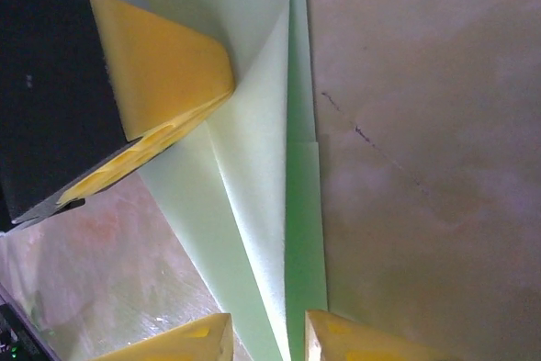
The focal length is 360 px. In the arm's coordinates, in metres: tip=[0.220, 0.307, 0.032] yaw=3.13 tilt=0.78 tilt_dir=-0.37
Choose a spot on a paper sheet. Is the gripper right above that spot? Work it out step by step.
Paper sheet: at (217, 186)
Going straight down, the gripper lands at: (311, 301)
Offset right in the image ≈ -0.039 m
Offset up in the image ≈ 0.032 m
Image right, in the arm's axes = (cos(yaw), sin(yaw)) = (cos(3.13), sin(3.13)) = (-1.000, 0.012)
Image up, in the arm's axes = (-sin(yaw), cos(yaw)) = (-0.012, -1.000)
Move = offset right × image right + offset up × image up = -0.039 × (-1.000, 0.012) + 0.032 × (-0.012, -1.000) = (0.039, -0.032) m
Goal = tip + move = (0.220, 0.307) + (0.039, -0.032) = (0.259, 0.275) m
Length of the move = √(0.039² + (-0.032)²) = 0.050 m
Lined up (within 0.02 m)? 0.050 ≥ 0.02, so no
